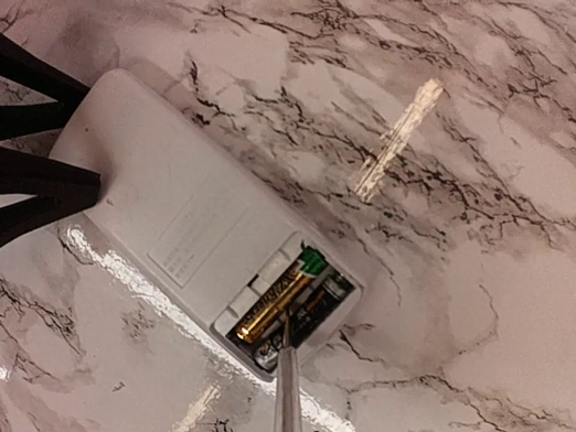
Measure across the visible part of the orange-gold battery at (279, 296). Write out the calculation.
Real size ≈ 4.2 cm
Opposite edges: (240, 339), (319, 253)
Size in pixels = √((319 − 240)² + (339 − 253)²) = 117 px
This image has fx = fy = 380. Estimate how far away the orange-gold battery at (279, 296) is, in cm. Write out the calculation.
Depth = focal length × real size / size in pixels = 380 × 4.2 / 117 = 13.6 cm
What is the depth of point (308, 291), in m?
0.129
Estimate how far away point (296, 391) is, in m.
0.106
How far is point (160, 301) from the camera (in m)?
0.153
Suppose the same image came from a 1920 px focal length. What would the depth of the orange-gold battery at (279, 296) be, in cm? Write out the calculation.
Depth = focal length × real size / size in pixels = 1920 × 4.2 / 117 = 68.9 cm
